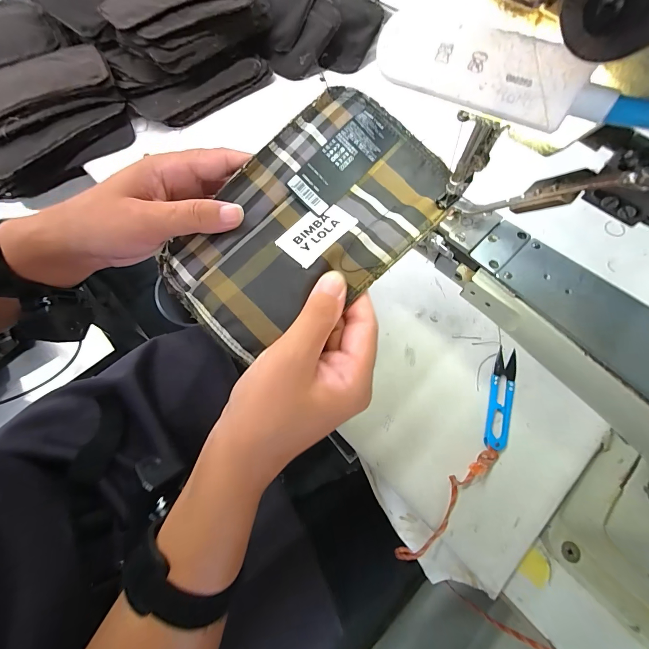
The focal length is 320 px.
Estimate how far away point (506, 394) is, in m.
0.300
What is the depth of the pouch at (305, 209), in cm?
22.4
